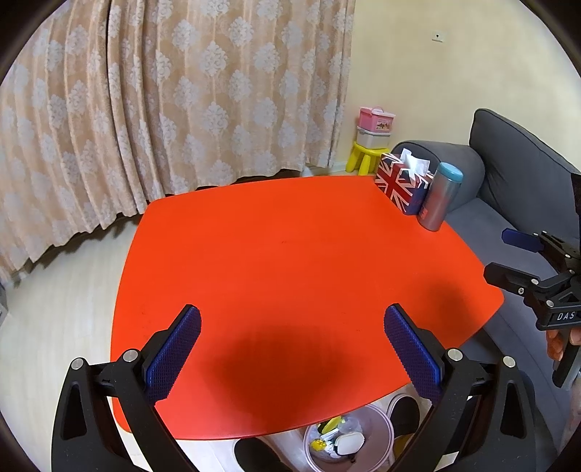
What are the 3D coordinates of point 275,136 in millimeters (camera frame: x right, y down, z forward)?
(-101, -637, 1184)

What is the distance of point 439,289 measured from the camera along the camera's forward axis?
339 millimetres

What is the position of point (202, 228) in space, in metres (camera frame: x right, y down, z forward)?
(-0.181, -0.036, 0.421)

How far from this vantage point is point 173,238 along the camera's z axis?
1.288 feet

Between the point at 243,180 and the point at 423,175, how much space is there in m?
1.092

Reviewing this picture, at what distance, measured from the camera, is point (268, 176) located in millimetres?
1387

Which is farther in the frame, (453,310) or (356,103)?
(356,103)

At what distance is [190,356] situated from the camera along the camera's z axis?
0.788ft

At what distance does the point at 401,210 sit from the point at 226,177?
0.985m

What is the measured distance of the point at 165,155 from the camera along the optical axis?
93.0cm

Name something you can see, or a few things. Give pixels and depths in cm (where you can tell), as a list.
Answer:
- clear pink-rimmed trash bin (349,438)
- grey sofa (515,189)
- yellow stool (364,158): 148.9 cm
- blue lid (451,172): 36.3 cm
- orange table (291,235): 42.0 cm
- Union Jack tissue box (400,185): 49.5 cm

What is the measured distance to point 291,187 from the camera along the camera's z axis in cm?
54.9

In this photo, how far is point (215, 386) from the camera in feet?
0.712

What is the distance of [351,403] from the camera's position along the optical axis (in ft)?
0.691

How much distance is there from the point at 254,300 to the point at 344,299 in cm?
13.2

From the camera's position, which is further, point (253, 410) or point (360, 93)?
point (360, 93)

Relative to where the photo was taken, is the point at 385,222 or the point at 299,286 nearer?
the point at 299,286

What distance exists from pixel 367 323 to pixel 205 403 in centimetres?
24.0
